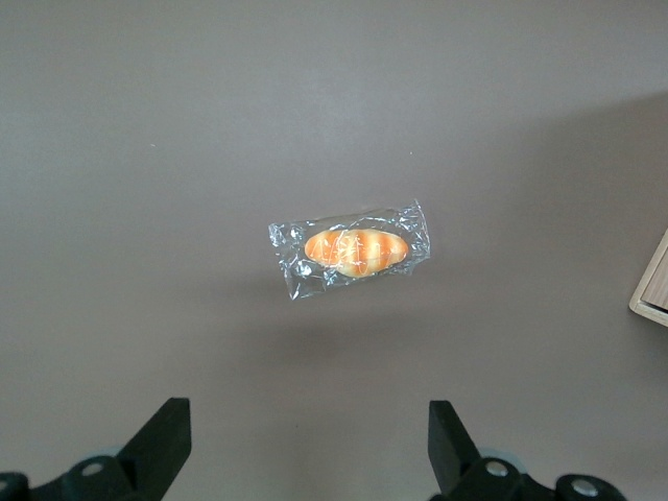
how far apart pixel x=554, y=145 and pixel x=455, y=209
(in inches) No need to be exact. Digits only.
6
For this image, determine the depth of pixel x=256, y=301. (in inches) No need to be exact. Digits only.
21
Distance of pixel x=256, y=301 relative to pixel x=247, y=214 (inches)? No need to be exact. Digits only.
4
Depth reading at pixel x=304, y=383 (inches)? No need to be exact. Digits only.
22
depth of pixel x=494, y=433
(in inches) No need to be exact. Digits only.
22
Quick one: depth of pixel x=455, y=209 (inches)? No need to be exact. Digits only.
21
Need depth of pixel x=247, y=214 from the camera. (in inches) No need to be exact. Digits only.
20
